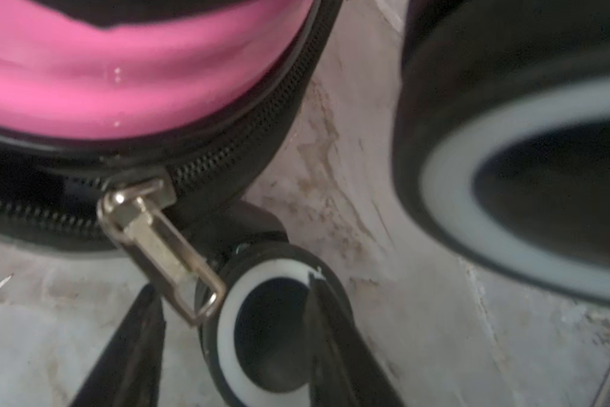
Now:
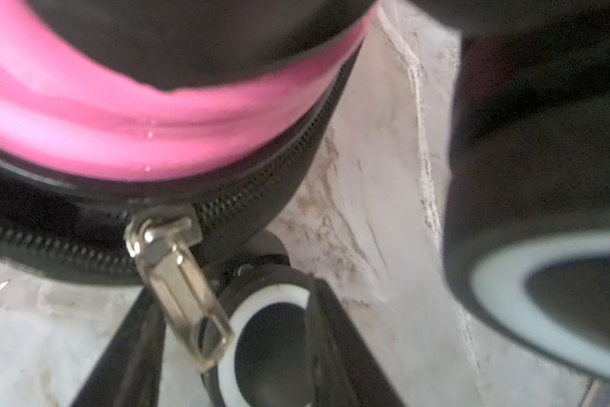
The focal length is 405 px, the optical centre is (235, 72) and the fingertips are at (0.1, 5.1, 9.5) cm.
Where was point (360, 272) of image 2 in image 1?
[366, 251]
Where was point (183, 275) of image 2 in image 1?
[158, 235]
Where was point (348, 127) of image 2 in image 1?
[347, 107]
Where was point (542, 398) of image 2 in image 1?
[566, 369]
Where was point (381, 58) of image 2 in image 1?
[377, 36]
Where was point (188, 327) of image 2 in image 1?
[171, 285]
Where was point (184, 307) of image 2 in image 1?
[162, 263]
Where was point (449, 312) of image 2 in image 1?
[462, 286]
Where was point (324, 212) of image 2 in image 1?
[326, 193]
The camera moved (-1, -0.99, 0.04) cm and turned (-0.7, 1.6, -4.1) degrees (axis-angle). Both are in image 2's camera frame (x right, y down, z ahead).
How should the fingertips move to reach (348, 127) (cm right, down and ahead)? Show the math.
Match in image 1: (347, 107)
Lens distortion: small, but non-square pixels can throw off triangulation
Estimated depth ≈ 25.7 cm
Right of the camera ≈ 7.2 cm
Down from the camera ≈ 3.2 cm
From the fingertips = (right, down, depth) − fingertips = (7.2, 3.2, 25.7) − (0.1, 5.1, 9.5) = (7.1, -1.9, 16.2) cm
Would closing now pinch that exact spot? no
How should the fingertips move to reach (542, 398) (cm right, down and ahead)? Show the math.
Match in image 1: (566, 369)
Lens distortion: small, but non-square pixels can throw off triangulation
Estimated depth ≈ 22.8 cm
Right of the camera ≈ 17.4 cm
Down from the camera ≈ 17.1 cm
From the fingertips = (right, down, depth) − fingertips = (17.4, 17.1, 22.8) − (0.1, 5.1, 9.5) = (17.3, 12.0, 13.3) cm
Would closing now pinch that exact spot? no
